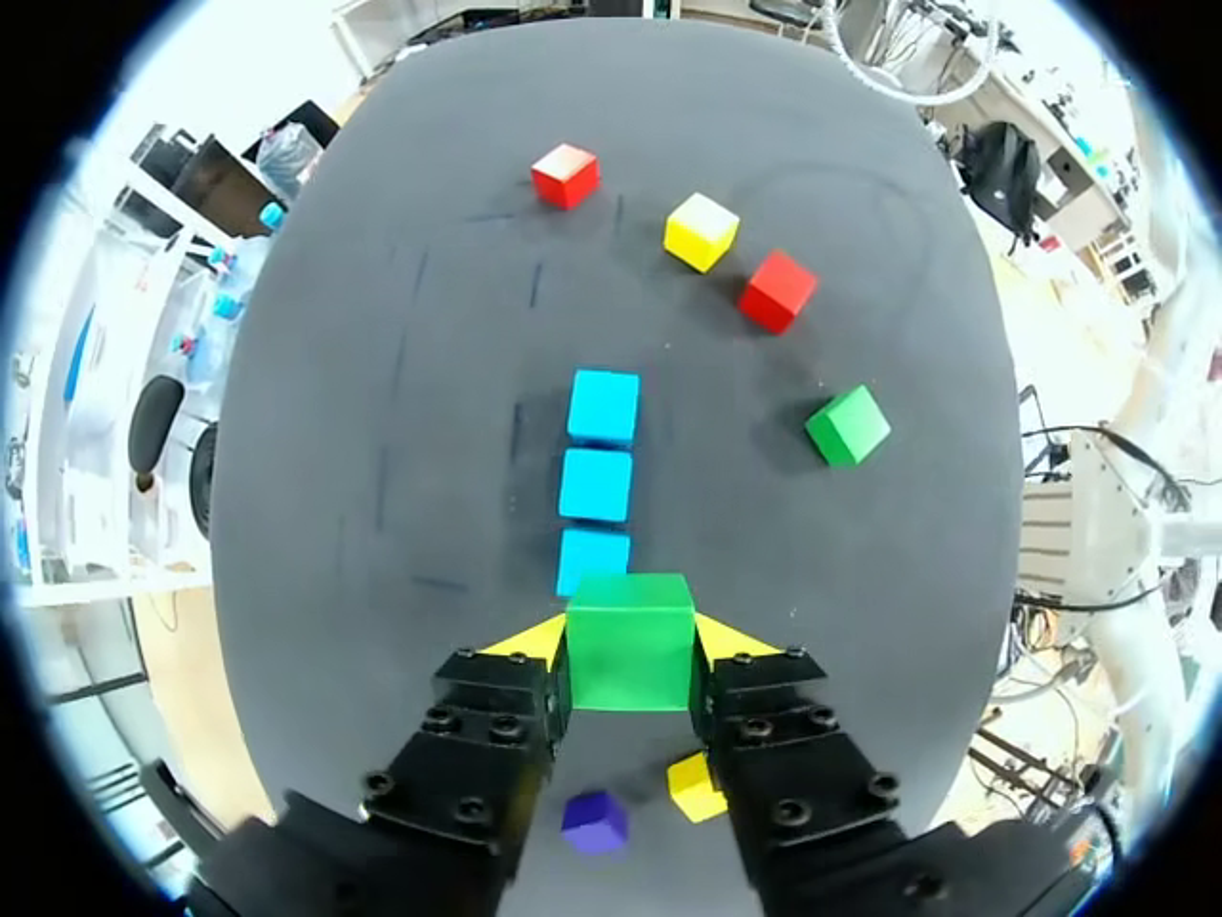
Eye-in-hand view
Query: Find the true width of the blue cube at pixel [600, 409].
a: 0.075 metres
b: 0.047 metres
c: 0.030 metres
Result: c
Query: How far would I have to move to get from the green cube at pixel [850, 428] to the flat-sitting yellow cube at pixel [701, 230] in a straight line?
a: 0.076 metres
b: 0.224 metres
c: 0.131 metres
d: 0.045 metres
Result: c
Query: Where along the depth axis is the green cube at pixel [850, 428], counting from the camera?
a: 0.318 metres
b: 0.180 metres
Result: b
